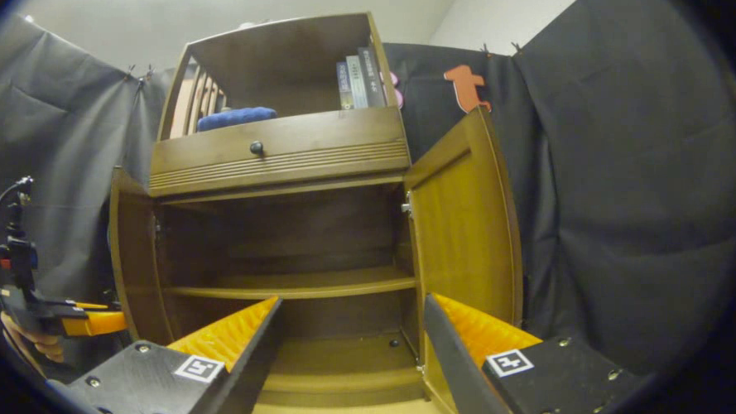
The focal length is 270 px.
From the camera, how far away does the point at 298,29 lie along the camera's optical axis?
2.074 ft

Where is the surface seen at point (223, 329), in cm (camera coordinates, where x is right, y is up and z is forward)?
(-6.7, -6.8, 10.0)

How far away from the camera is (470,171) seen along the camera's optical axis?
250 millimetres

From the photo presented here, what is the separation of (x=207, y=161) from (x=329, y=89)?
26.26 inches

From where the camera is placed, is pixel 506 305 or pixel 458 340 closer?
pixel 458 340

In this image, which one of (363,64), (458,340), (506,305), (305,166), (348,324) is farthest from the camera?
(348,324)

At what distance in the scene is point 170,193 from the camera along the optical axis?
1.440 ft

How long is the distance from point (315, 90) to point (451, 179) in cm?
84.8

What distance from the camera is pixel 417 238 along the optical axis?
467 millimetres

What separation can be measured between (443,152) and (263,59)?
2.664ft

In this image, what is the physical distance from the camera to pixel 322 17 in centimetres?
60.0

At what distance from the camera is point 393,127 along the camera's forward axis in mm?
502

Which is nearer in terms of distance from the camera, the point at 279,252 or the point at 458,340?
the point at 458,340

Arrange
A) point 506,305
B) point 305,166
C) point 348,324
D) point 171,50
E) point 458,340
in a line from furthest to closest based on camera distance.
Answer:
point 171,50, point 348,324, point 305,166, point 506,305, point 458,340

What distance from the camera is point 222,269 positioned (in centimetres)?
72.1

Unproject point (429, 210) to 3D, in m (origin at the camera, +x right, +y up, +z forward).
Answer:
(0.094, -0.007, 0.399)

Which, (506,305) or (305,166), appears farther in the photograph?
(305,166)

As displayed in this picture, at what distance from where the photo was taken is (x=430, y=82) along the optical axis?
98.5 cm

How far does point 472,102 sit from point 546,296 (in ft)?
3.229

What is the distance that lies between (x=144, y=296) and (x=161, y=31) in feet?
7.948

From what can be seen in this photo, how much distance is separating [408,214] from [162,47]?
8.707 ft

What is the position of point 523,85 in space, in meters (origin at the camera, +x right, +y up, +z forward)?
(0.788, 0.658, 1.024)

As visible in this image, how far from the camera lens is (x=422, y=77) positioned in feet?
3.235
